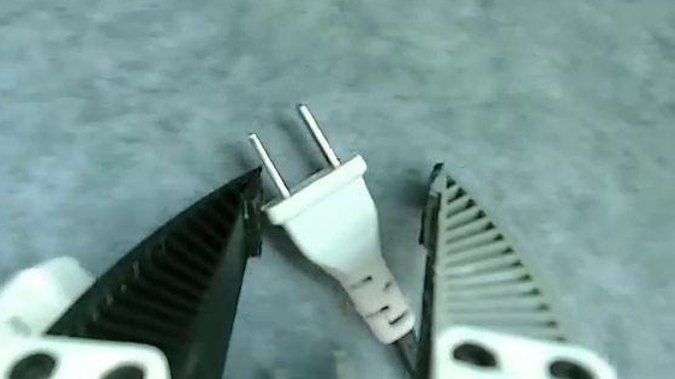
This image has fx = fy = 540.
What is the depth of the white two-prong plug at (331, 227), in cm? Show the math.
Real span ≈ 2.0 cm
Edges: (291, 240), (377, 214)
Span in pixels = √((377 − 291)² + (240 − 214)²) = 90 px
Depth = focal length × real span ÷ span in pixels = 540 × 2.0 ÷ 90 = 12.0 cm
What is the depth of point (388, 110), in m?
0.132
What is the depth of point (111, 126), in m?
0.128
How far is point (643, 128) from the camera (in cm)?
13.5
